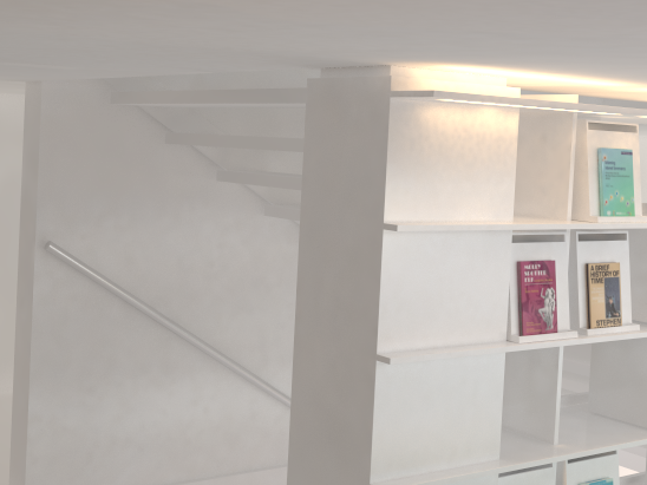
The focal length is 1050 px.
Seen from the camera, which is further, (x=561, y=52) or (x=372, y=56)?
(x=372, y=56)

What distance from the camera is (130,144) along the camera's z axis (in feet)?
15.1

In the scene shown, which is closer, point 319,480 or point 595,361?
point 319,480

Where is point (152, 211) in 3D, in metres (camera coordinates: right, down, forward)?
(-0.77, -0.14, 4.71)

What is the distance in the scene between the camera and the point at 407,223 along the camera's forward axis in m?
2.65

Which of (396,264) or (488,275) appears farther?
(488,275)

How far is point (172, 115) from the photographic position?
184 inches

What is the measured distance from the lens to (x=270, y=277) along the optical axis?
16.9 ft

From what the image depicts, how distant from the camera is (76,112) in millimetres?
4422

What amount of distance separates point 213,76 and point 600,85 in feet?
7.19

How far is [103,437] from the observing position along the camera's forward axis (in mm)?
4682

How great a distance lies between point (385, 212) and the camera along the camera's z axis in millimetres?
2625

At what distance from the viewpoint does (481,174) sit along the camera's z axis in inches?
111

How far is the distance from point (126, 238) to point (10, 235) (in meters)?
1.96

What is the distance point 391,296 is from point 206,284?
238 centimetres

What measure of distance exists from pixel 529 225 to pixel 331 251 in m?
0.55

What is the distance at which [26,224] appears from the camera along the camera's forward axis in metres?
4.45

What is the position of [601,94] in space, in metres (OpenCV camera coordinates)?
(0.92, -0.49, 3.53)

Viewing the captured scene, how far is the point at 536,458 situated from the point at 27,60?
1.87 metres

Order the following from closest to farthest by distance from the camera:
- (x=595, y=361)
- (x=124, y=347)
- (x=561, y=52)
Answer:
(x=561, y=52)
(x=595, y=361)
(x=124, y=347)

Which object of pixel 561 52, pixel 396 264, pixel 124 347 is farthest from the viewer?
pixel 124 347

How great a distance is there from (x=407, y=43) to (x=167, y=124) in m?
2.75

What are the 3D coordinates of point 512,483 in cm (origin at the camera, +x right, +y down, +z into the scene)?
(53, 68, 305)
